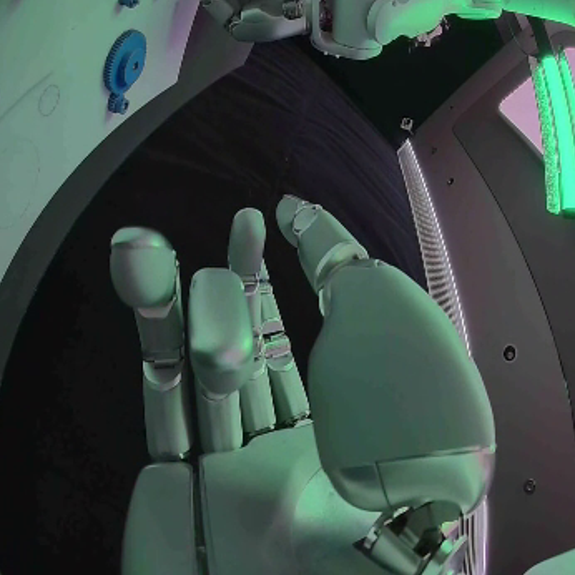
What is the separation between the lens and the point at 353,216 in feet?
4.143

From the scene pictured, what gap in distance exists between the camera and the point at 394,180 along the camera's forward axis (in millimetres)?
1985

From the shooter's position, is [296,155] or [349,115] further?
[349,115]

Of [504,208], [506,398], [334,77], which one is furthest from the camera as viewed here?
[334,77]

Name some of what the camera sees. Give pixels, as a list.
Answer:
- board (20, 147)
- gear (125, 60)

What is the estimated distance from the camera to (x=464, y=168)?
1491 mm

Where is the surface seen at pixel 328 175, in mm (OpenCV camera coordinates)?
(237, -543, 1275)

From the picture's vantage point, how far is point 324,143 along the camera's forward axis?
140.9 cm

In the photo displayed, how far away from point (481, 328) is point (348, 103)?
7.169 ft

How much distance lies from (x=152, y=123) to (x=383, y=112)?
9.724 feet

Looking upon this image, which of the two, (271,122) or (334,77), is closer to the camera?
(271,122)

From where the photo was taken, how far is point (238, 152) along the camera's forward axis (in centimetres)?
92.1

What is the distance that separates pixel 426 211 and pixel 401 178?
0.522 meters

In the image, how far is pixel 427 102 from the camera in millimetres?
2061

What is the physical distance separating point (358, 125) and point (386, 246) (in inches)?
50.32

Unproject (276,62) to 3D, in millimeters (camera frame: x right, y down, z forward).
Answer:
(-128, -1485, 1512)

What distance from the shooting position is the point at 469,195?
54.64 inches

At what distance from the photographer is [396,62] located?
187.7 cm
